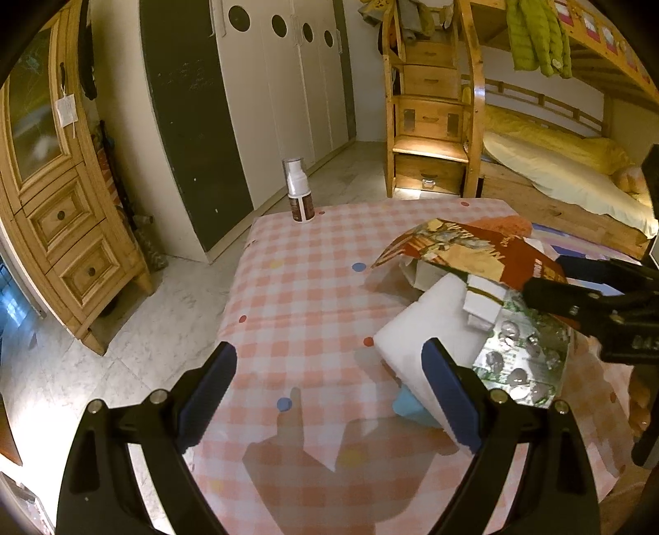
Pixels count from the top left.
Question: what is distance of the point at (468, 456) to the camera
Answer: About 120 mm.

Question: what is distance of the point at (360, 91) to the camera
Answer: About 2072 mm.

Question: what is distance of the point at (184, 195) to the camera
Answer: About 825 mm.

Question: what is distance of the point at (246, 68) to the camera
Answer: About 856 mm.

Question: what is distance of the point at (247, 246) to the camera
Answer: About 354 mm.

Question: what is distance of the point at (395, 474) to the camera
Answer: About 122 mm.

